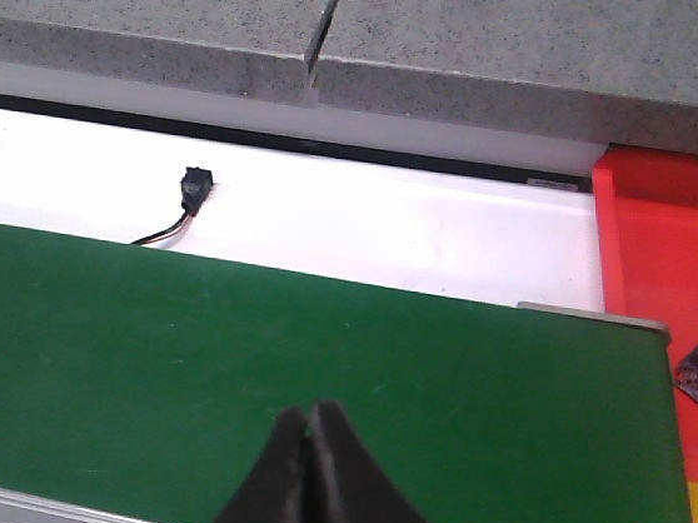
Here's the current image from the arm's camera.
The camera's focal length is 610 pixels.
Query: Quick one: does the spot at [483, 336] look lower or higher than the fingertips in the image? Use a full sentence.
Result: The spot at [483, 336] is higher in the image.
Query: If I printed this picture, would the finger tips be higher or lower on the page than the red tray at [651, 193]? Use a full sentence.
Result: The finger tips are lower in the picture.
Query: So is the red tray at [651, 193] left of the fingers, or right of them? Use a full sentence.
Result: To center on the red tray at [651, 193], the arm must translate right.
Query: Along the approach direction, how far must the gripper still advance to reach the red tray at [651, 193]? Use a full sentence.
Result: Moving straight along its axis, the tool tip reaches the level of the red tray at [651, 193] after 0.366 m.
